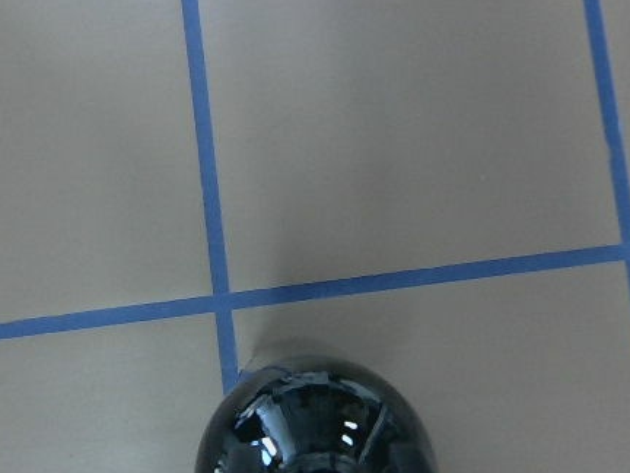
Q: Compute the depth of pixel (143, 88) in camera coordinates. Tell me briefly.
A: The depth at pixel (143, 88) is 40.0 centimeters.
Q: Compute the depth of pixel (123, 31) in camera coordinates. Tell me briefly.
A: The depth at pixel (123, 31) is 40.2 centimeters.
Q: Compute the depth of pixel (582, 390) in camera coordinates. Tell me briefly.
A: The depth at pixel (582, 390) is 39.9 centimeters.
Q: Compute the depth of pixel (489, 178) in camera coordinates. Tell me briefly.
A: The depth at pixel (489, 178) is 40.6 centimeters.
